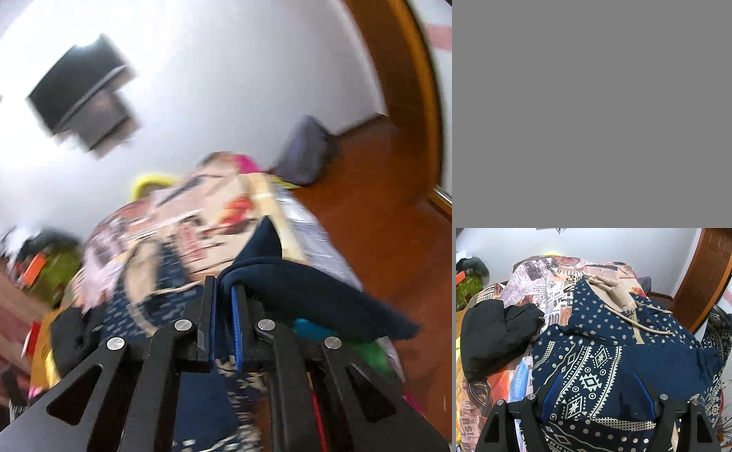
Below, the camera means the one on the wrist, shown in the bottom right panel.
Operator: In three-dimensional space, how far apart are the black garment at (x=498, y=338) and point (x=539, y=325)? Use a full sentence.
Robot: The distance from the black garment at (x=498, y=338) to point (x=539, y=325) is 0.107 m.
Operator: Tell me how far into the scene the newspaper-print bed cover at (x=536, y=282) sits, measured from the camera. Use a full sentence.
Robot: Relative to the camera, the newspaper-print bed cover at (x=536, y=282) sits at a depth of 0.413 m.
Operator: Let me know the depth of the navy hoodie at (x=607, y=357). Use a full sentence.
Robot: Measured from the camera, the navy hoodie at (x=607, y=357) is 0.225 m away.
Operator: I want to know how far the black garment at (x=498, y=338) is from the camera. Use a full sentence.
Robot: In this image, the depth of the black garment at (x=498, y=338) is roughly 0.187 m.
Operator: Point (x=608, y=413) and point (x=676, y=281): which of them is farther from the lens? Use a full sentence.
Robot: Of the pair point (x=608, y=413) and point (x=676, y=281), the one farther out is point (x=676, y=281).
Operator: Point (x=608, y=413) to the navy hoodie at (x=607, y=357), how far? Use a full sentence.
Robot: distance from point (x=608, y=413) to the navy hoodie at (x=607, y=357) is roughly 0.108 m
Operator: What distance separates point (x=539, y=325) from the camera? Use a full sentence.
Robot: Relative to the camera, point (x=539, y=325) sits at a depth of 0.260 m.
